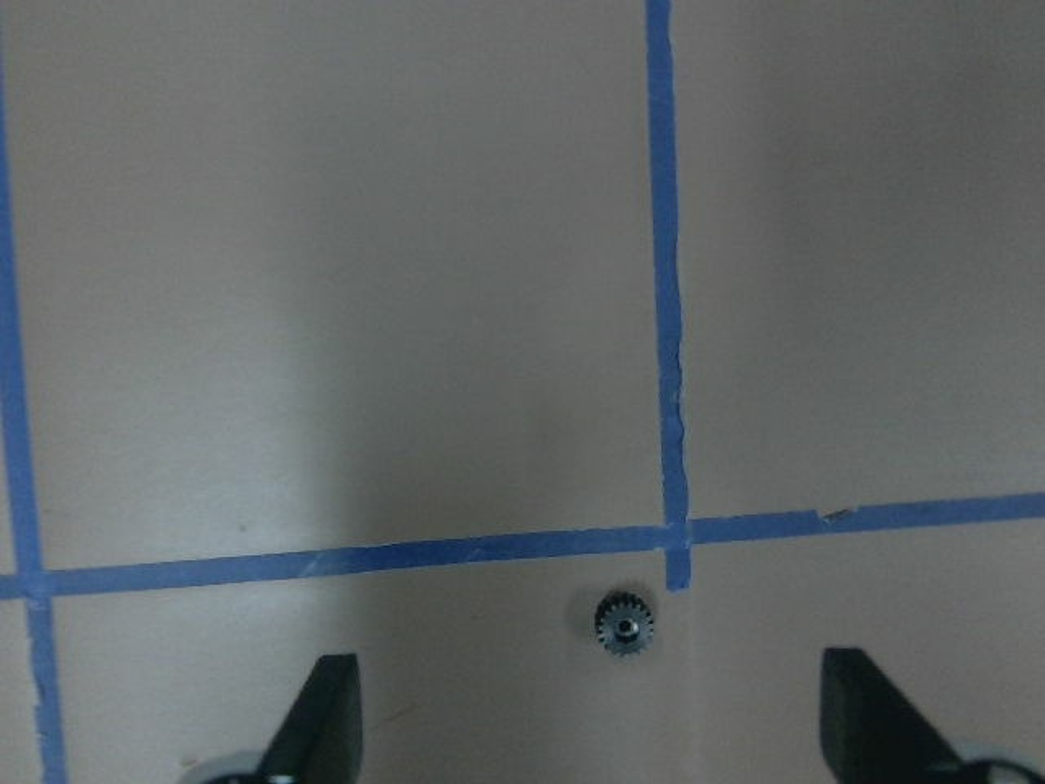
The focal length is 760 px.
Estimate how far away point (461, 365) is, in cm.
28.5
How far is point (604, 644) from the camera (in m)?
0.285
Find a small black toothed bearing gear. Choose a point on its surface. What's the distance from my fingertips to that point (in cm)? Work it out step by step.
Where the fingertips would meet: pixel (585, 666), depth ≈ 16.0 cm
Small black toothed bearing gear: pixel (622, 616), depth ≈ 28.4 cm
Forward = object depth - fingertip depth = 28.4 - 16.0 = 12.4 cm
Right of the fingertips ≈ 2.4 cm
Down from the fingertips ≈ 2.6 cm
Straight-line distance = sqrt(forward^2 + right^2 + down^2) = sqrt(12.4^2 + 2.4^2 + 2.6^2) = 12.9 cm
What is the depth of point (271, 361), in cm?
28.2
